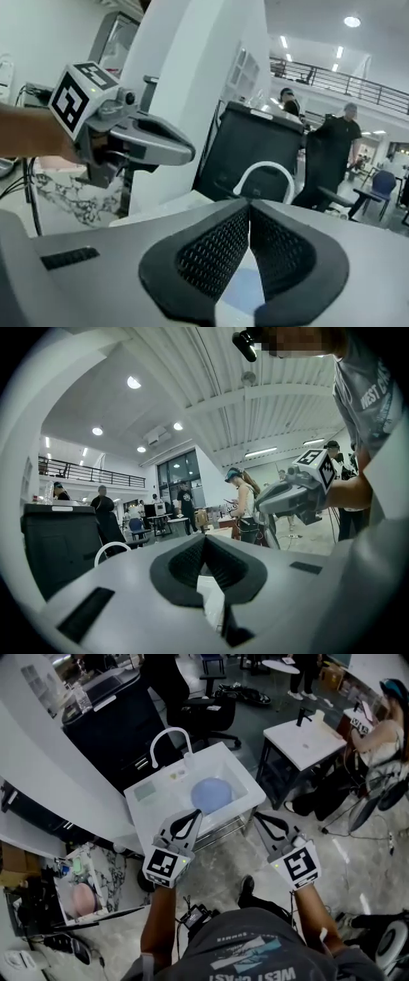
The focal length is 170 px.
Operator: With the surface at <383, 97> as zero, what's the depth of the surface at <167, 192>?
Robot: -90.9 inches
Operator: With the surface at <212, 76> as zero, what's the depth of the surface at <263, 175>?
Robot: 10.2 inches
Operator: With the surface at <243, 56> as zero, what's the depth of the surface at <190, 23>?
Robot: -55.1 inches
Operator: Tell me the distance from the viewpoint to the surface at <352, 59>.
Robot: 139.9 inches
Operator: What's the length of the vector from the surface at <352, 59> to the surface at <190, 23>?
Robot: 251.4 inches
